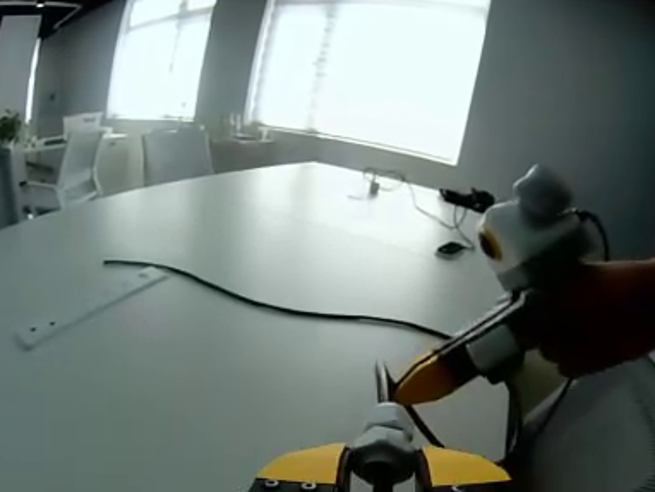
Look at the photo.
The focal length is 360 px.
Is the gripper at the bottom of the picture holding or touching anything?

It seems to have the thin black cable at its jaws, close to the other yellow-tipped gripper.

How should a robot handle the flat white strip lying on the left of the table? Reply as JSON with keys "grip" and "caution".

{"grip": "pinch it across its narrow width", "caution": "avoid snagging the black line that lies over its far end"}

Verify: point (158, 112) has smaller depth from the camera than point (561, 43). True or false?

False.

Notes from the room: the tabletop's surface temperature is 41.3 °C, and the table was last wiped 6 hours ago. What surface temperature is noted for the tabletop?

41.3 °C

Relative to the camera, is the spot at (384, 444) farther off than point (309, 187)? True or false?

False.

Which one is more in the foreground, point (616, 192) or point (254, 246)?

Point (254, 246).

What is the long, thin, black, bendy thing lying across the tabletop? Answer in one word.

Cable

